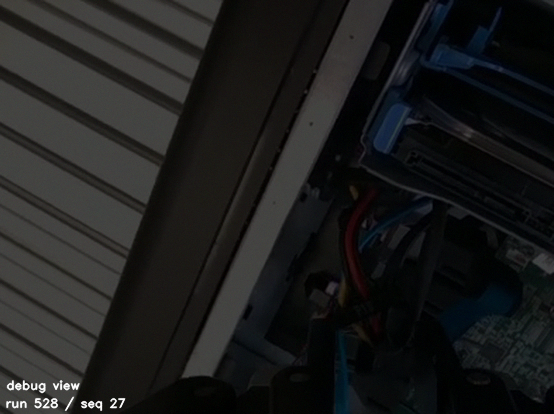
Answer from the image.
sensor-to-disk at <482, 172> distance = 16.7 cm
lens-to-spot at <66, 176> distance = 40.6 cm
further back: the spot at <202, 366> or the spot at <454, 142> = the spot at <202, 366>
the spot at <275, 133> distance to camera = 16.6 cm
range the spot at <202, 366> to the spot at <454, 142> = 11.7 cm
